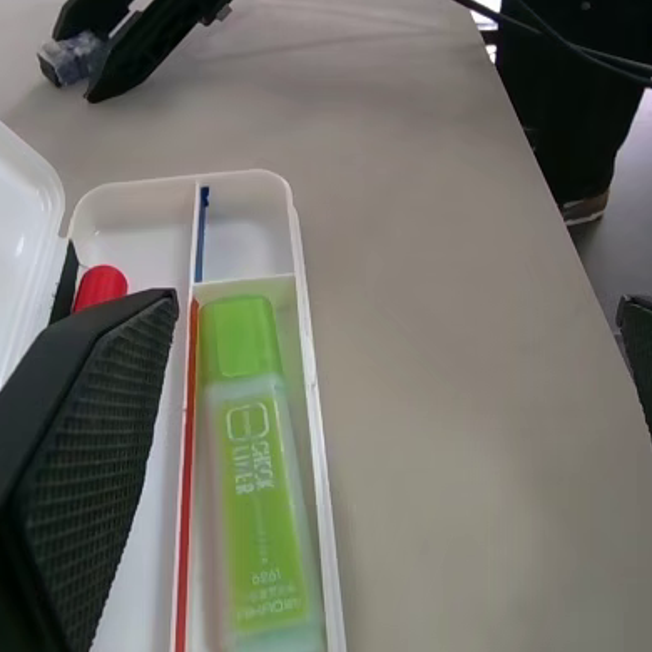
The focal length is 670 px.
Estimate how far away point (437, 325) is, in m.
0.23
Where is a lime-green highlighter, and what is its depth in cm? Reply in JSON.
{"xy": [264, 565], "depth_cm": 16.8}
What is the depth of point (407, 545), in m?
0.18
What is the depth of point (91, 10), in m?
0.34
